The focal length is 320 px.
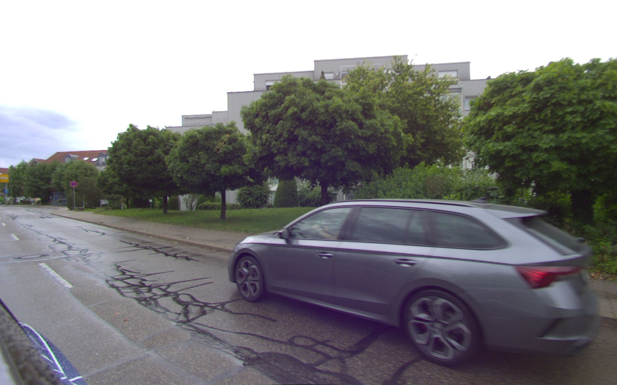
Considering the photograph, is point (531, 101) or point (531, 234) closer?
point (531, 234)

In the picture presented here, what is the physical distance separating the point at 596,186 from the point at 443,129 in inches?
265

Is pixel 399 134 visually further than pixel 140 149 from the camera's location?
No

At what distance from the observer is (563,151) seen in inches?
221

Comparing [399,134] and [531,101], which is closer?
[531,101]

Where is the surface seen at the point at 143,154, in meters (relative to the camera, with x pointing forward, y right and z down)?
(18.57, -9.30, -2.10)

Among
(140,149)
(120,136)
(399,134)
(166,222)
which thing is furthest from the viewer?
(120,136)

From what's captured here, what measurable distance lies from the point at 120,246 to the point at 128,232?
4660 mm

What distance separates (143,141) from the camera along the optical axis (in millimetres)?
18895

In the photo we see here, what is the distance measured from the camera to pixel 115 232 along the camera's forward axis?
49.2 ft

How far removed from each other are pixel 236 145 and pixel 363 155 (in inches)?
275

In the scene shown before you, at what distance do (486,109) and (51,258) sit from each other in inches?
443

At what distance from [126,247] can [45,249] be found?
7.51 ft

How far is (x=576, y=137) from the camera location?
214 inches

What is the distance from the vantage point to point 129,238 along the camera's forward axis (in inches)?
499

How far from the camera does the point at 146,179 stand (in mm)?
18710

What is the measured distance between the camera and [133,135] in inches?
751

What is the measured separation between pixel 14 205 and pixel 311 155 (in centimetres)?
9744

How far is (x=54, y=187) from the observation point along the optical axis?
55073 millimetres

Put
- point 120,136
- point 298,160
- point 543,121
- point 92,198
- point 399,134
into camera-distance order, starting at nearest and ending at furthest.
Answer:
1. point 543,121
2. point 298,160
3. point 399,134
4. point 120,136
5. point 92,198

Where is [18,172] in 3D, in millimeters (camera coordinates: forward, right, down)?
(77597, -69086, -4386)

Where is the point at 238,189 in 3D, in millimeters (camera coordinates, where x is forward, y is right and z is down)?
(15582, -3174, -113)

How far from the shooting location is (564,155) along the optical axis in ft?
18.5
